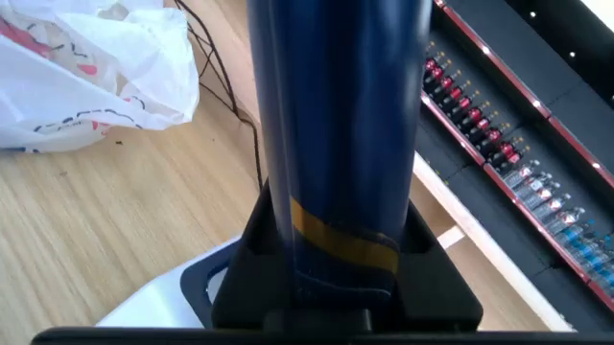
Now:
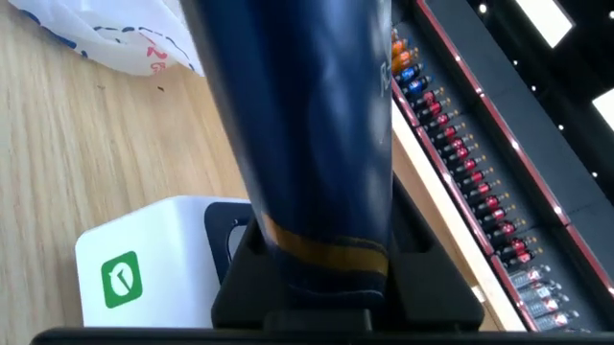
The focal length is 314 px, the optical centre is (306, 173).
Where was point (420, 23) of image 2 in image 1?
out of view
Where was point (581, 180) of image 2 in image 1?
[555, 67]
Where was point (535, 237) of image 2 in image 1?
[521, 136]
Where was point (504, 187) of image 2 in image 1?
[484, 96]
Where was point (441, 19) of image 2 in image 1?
out of view
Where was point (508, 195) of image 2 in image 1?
[489, 102]
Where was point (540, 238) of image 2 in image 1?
[526, 136]
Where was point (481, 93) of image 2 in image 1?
[443, 6]
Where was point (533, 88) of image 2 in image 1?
out of view
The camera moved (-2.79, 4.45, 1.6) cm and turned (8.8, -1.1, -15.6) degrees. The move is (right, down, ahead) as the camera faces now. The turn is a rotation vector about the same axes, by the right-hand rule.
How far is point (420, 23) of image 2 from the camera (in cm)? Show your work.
In image 1: out of view, so can't triangulate
Depth ≈ 208.2 cm
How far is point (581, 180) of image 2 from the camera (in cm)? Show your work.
In image 1: (555, 67)
Lens distortion: small
Corrected for the turn = (555, 67) rotated by (-8.8, 1.1, 15.6) degrees = (572, 187)
Disparity in x = 572 - 581 = -9 px, too small to triangulate
Depth ≈ 175.4 cm
